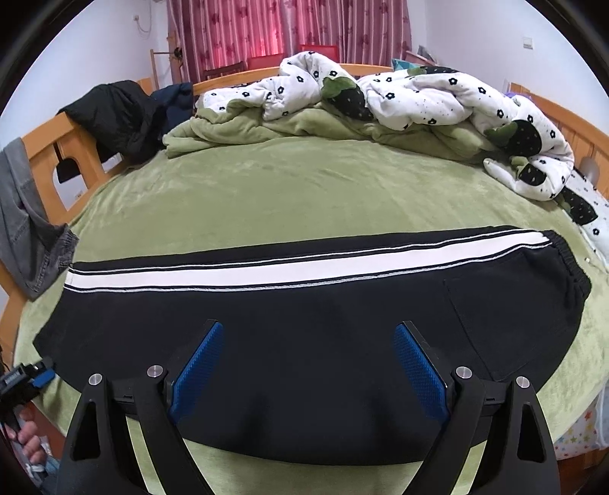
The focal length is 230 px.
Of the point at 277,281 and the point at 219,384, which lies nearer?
the point at 219,384

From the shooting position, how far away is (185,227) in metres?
0.39

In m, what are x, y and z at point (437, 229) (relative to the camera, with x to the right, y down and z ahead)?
(0.217, -0.052, 0.353)

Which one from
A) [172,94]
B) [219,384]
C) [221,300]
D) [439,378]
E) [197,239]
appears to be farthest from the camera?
[172,94]

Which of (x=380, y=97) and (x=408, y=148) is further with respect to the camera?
(x=408, y=148)

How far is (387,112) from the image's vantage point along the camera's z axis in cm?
53.2

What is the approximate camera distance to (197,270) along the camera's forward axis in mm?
296

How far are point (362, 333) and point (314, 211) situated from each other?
23.5 centimetres

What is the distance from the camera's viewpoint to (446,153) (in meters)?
0.57

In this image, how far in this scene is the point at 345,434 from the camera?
0.16 metres

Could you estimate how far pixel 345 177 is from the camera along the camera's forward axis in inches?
18.75

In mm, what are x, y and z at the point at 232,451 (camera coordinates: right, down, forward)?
(-68, 171, 150)

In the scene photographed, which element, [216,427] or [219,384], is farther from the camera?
[219,384]

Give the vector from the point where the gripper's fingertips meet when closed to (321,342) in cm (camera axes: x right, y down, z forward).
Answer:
(1.1, 4.5, 9.5)

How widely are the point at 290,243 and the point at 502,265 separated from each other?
0.31 m

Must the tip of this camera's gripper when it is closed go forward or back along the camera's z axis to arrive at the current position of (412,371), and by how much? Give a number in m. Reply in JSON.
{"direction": "back", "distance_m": 0.041}

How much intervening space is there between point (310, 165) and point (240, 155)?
0.779ft

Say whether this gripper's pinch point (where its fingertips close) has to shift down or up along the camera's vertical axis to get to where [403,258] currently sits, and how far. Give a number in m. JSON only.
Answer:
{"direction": "up", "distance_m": 0.039}

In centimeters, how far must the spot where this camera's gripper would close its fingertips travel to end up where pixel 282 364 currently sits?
10.5

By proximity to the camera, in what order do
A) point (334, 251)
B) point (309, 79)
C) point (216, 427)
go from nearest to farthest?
point (216, 427) → point (334, 251) → point (309, 79)

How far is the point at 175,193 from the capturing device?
49.8 cm

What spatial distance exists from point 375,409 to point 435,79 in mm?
765

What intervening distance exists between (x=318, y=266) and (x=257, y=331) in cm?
10.9

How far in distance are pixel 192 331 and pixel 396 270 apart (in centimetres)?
25.6

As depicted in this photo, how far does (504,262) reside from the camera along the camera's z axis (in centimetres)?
25.8

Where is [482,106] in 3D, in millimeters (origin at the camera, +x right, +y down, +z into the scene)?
(474, -421, 403)

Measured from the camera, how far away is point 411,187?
0.45 metres
